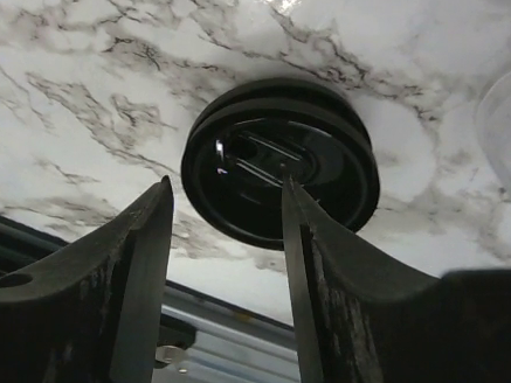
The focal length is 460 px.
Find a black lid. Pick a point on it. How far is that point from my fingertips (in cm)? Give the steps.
Where the fingertips would meet: pixel (226, 190), depth ≈ 14.9 cm
Black lid: pixel (274, 127), depth ≈ 20.5 cm
Forward = object depth − fingertip depth = 20.5 − 14.9 = 5.6 cm
Right of the fingertips ≈ 1.9 cm
Down from the fingertips ≈ -2.0 cm
Distance = √(forward² + right² + down²) = √(5.6² + 1.9² + (-2.0)²) = 6.2 cm
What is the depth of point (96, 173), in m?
0.262
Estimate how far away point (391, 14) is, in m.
0.195
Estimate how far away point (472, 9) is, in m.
0.192
